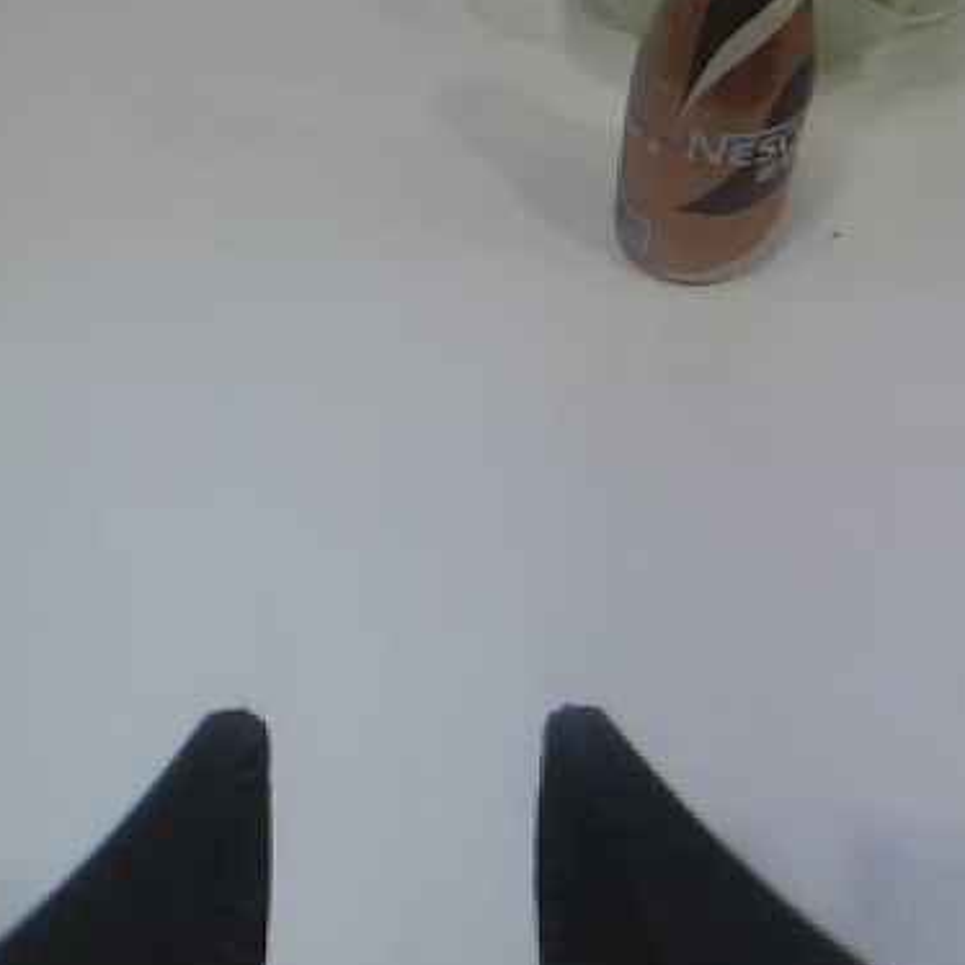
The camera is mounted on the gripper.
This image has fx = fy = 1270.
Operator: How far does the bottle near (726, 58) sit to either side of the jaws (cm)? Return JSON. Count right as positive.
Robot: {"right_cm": 10.0}
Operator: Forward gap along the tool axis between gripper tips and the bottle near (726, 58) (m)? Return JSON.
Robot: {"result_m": 0.304}
